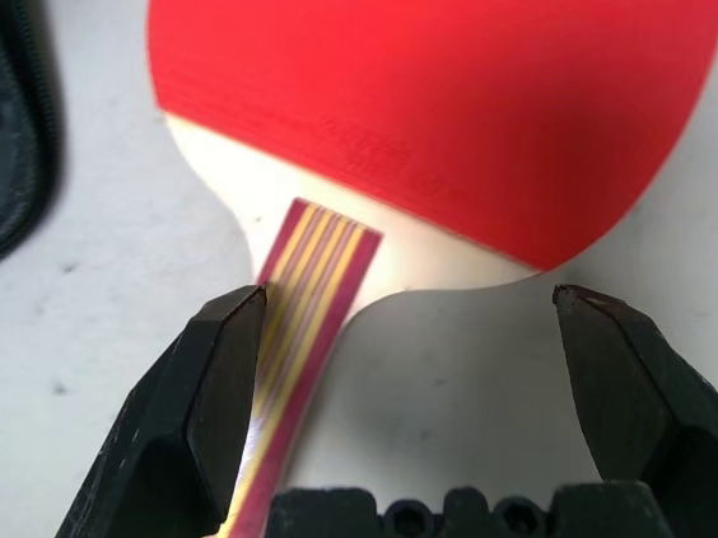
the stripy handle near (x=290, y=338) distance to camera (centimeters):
13.6
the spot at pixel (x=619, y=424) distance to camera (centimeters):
9.0
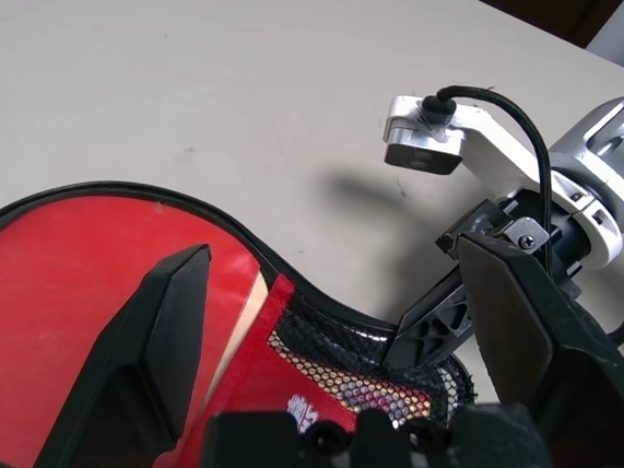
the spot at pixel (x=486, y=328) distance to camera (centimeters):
10.4
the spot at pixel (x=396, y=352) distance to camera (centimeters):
22.8
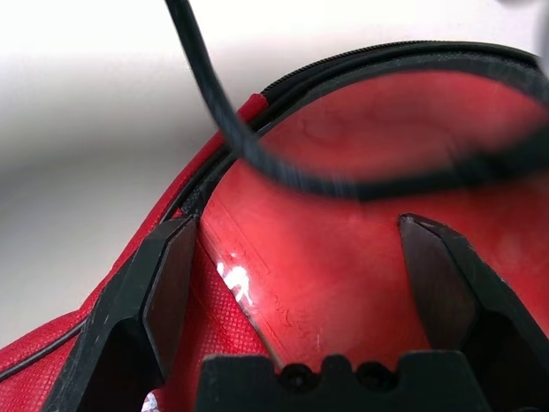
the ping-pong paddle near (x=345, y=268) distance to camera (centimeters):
12.4
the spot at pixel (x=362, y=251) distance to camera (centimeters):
12.6
